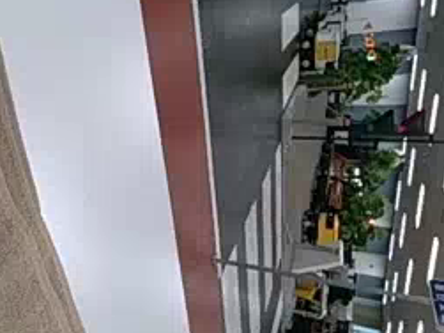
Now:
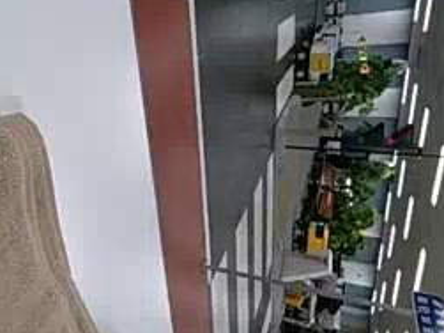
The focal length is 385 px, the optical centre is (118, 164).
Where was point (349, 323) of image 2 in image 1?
[361, 313]
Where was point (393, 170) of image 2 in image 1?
[403, 159]
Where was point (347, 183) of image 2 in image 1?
[356, 173]
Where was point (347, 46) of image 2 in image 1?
[353, 34]
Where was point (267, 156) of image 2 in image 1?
[275, 148]
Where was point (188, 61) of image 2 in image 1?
[192, 51]
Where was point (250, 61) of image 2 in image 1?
[255, 51]
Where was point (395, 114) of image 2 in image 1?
[404, 101]
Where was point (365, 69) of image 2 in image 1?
[372, 57]
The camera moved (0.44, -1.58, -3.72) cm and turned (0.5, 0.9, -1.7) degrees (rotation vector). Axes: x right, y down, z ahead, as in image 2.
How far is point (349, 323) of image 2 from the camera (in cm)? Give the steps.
Same point in image 1: (361, 313)
Lens distortion: small
Without the rotation = (361, 313) rotated by (-0.5, -0.9, 1.7) degrees = (349, 322)
Parallax in y = 322 - 323 = -1 px, too small to triangulate
Estimated depth: about 1124.1 cm
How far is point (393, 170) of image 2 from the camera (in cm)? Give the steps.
Same point in image 1: (403, 159)
Lens distortion: small
Without the rotation = (403, 159) rotated by (-0.5, -0.9, 1.7) degrees = (394, 171)
Parallax in x = 394 - 393 = 1 px, too small to triangulate
Estimated depth: about 1178.8 cm
